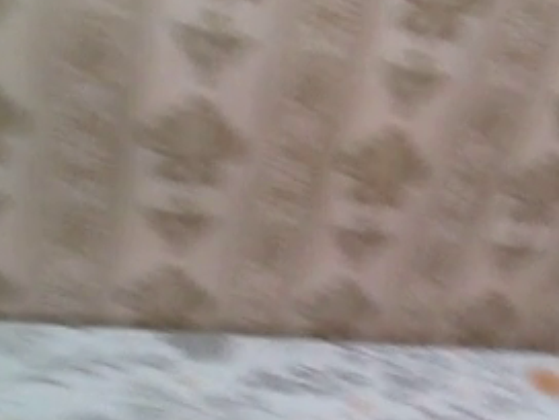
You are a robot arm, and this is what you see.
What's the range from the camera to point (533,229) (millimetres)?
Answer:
approximately 662 mm
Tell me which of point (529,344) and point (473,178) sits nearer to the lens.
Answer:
point (473,178)
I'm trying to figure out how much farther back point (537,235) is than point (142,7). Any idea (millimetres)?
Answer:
approximately 151 mm
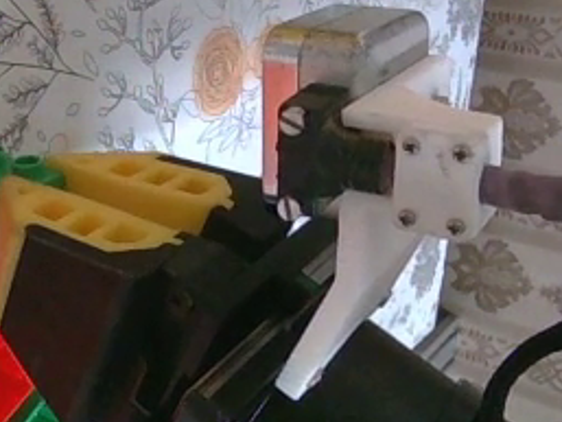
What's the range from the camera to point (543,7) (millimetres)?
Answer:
approximately 674 mm
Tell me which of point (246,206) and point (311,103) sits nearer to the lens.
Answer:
point (311,103)
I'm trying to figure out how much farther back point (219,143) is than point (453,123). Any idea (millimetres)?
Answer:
approximately 213 mm
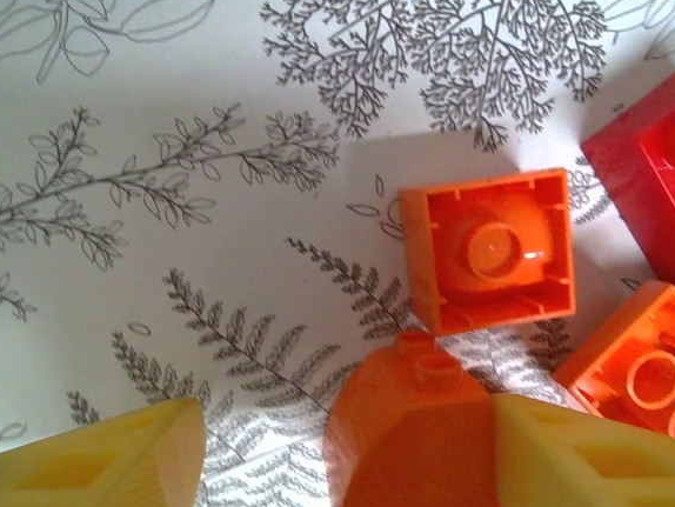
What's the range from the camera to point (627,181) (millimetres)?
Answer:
approximately 106 mm
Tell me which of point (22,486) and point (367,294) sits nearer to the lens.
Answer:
point (22,486)
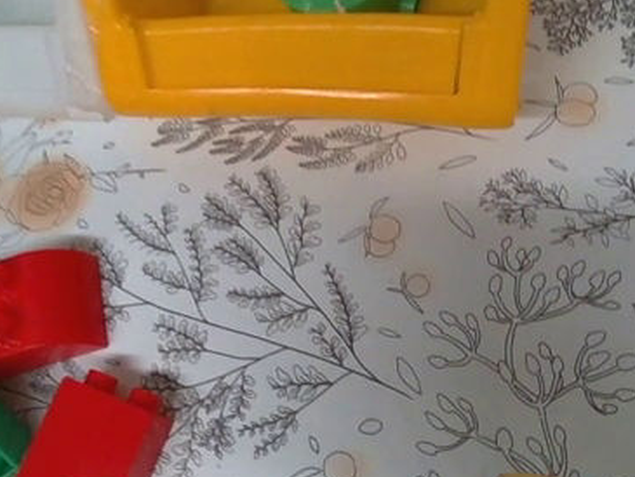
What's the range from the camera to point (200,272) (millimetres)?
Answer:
approximately 212 mm
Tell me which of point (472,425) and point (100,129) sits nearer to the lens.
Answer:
point (472,425)
